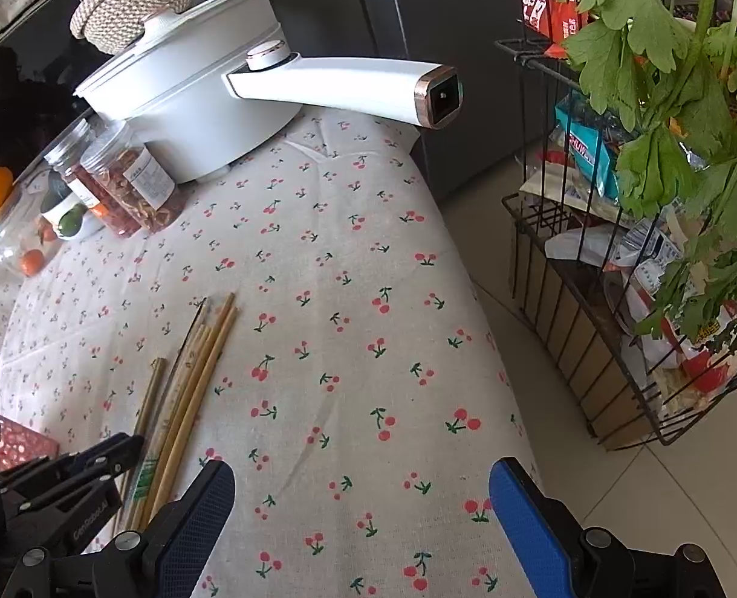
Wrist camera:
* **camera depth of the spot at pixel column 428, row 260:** 0.236 meters
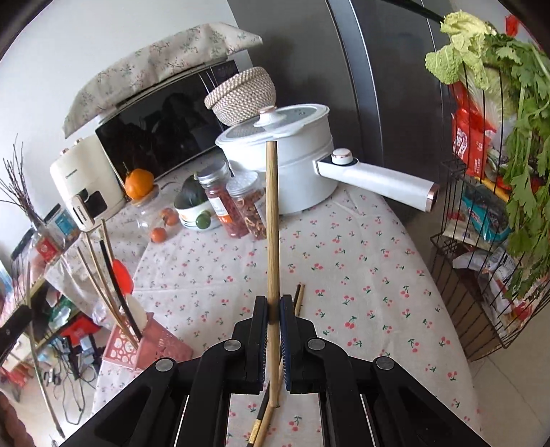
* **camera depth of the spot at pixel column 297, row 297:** 0.297 meters
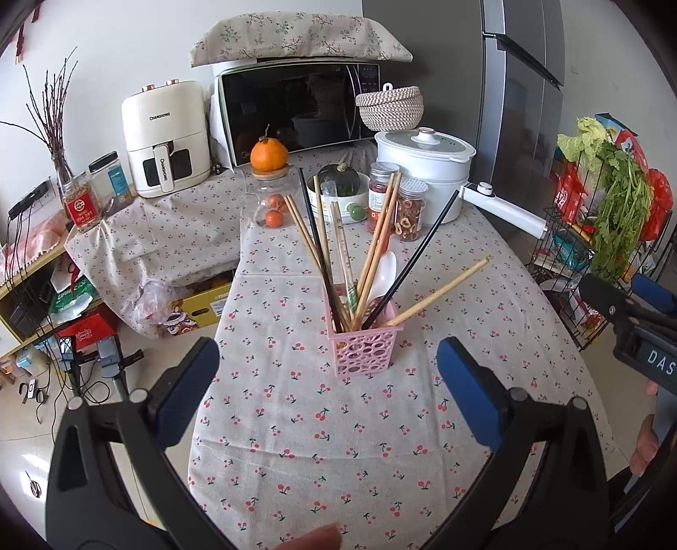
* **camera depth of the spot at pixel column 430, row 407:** 0.264 meters
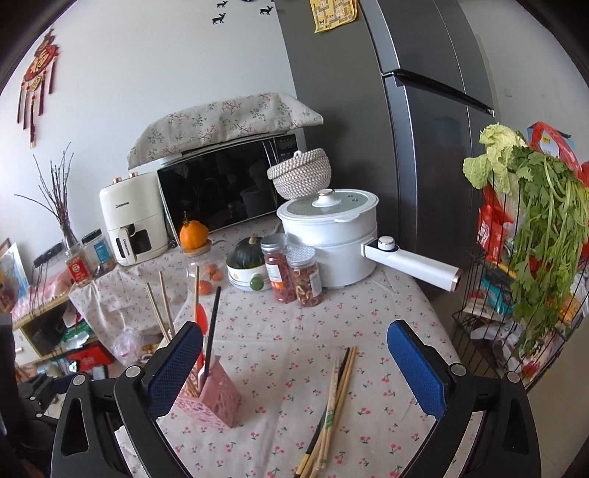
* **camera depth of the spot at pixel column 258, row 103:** 0.548 meters
